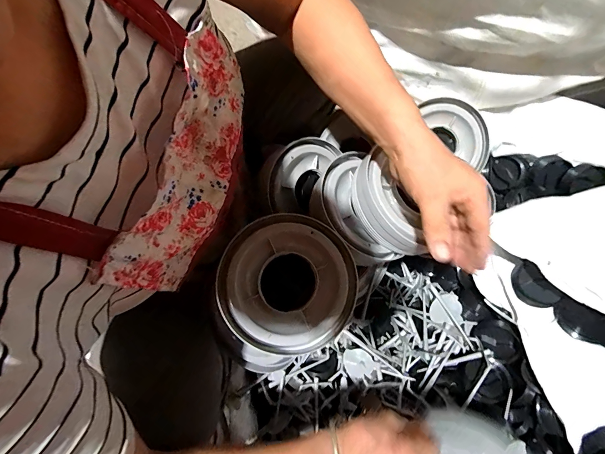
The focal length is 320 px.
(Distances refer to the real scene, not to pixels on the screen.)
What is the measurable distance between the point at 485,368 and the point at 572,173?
1.271ft

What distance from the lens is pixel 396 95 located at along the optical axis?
0.297m

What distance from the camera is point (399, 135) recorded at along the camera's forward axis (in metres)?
0.289

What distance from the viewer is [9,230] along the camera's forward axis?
15.9 centimetres

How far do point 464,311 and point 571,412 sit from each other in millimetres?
187

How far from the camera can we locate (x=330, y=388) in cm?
56.2

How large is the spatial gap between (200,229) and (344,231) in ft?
0.608

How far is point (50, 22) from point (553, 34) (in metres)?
0.605

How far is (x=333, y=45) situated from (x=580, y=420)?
59.7 centimetres

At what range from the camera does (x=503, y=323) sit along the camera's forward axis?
524mm

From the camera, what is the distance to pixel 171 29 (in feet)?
0.697

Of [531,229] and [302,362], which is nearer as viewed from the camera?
[531,229]

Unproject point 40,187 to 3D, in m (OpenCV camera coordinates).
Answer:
(-0.138, -0.021, 0.168)

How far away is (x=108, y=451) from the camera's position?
0.767 feet

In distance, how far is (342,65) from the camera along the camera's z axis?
31.4cm

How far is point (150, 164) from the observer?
246 millimetres

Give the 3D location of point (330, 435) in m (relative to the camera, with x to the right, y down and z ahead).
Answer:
(0.030, 0.226, 0.345)

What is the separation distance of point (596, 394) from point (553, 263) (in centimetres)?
21.0

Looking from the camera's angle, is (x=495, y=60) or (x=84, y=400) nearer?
(x=84, y=400)

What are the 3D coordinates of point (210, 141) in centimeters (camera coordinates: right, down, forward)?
(-8.8, -8.2, 30.5)

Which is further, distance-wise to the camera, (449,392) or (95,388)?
(449,392)

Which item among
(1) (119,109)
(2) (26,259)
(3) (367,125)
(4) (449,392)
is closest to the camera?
(2) (26,259)

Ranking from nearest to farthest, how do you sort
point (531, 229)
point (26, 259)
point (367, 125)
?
point (26, 259) → point (367, 125) → point (531, 229)
